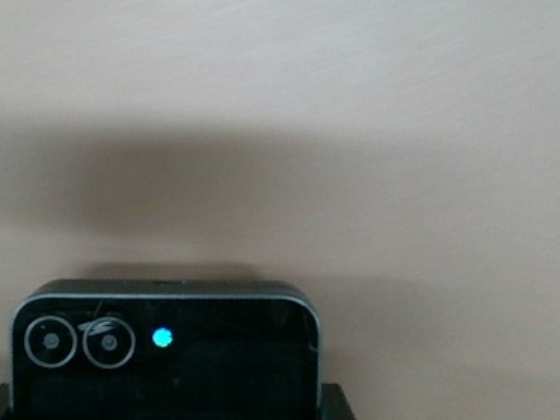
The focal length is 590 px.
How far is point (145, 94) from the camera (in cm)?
17.0
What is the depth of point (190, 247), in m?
0.178
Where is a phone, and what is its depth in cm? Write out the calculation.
Location: (165, 398)
Edges: (11, 410), (317, 410)
Span in pixels = 317 - 11 = 306 px
Actual span: about 7.0 cm
Distance = focal length * actual span / span in pixels = 590 * 7.0 / 306 = 13.5 cm
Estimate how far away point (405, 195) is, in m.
0.174
